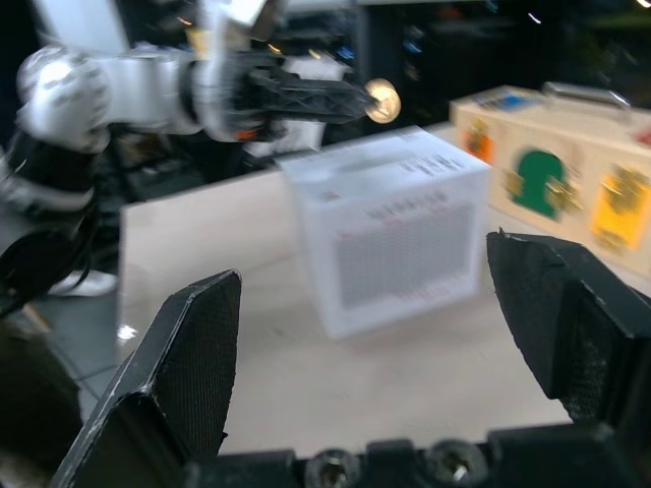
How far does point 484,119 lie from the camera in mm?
523

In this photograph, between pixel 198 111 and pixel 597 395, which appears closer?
pixel 597 395

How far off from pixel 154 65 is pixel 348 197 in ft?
0.594

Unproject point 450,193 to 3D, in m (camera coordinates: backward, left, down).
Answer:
(-0.332, -0.107, -0.042)

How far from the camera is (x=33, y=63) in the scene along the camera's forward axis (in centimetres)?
29.3

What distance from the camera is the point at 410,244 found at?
345mm

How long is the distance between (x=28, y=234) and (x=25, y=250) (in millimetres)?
14

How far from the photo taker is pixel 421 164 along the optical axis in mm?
355

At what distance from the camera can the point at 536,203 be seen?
490 mm

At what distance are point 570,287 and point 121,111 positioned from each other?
1.118 ft

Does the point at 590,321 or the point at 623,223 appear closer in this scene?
the point at 590,321

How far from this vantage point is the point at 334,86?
0.954ft

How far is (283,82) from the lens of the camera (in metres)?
0.291

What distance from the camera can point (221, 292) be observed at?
0.292 feet

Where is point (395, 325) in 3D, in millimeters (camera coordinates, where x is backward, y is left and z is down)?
(-427, -79, 86)

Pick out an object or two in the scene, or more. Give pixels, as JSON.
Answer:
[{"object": "gold coin", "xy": [383, 100]}]

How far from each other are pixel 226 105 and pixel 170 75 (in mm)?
56

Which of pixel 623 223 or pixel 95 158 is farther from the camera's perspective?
pixel 623 223
